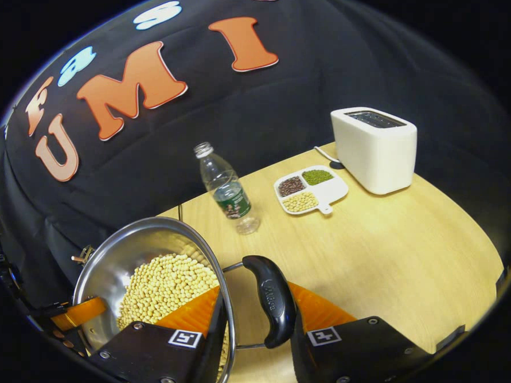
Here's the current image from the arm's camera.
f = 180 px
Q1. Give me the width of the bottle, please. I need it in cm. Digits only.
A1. 5

